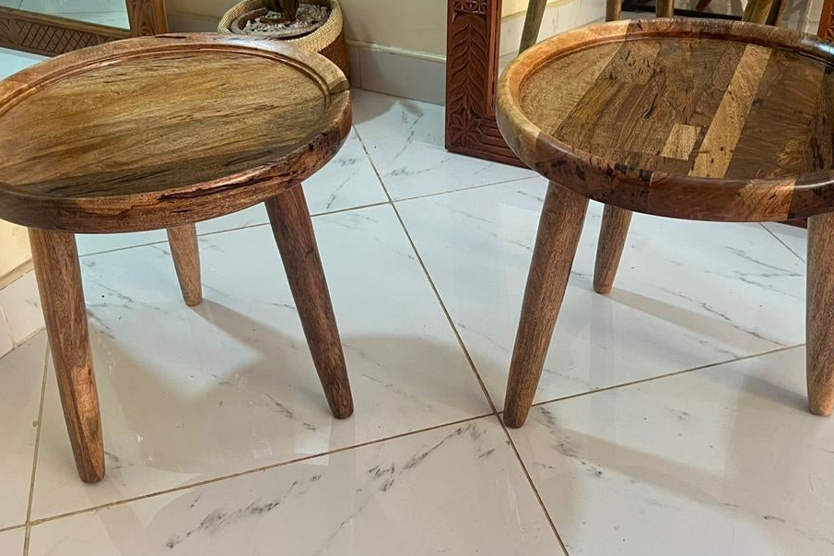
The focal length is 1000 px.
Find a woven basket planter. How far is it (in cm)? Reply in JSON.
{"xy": [312, 39], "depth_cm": 172.9}
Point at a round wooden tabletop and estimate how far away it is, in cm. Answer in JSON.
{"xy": [709, 119], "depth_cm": 98.0}
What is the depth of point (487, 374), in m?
1.231
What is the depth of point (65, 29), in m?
2.108
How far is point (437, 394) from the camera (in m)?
1.203
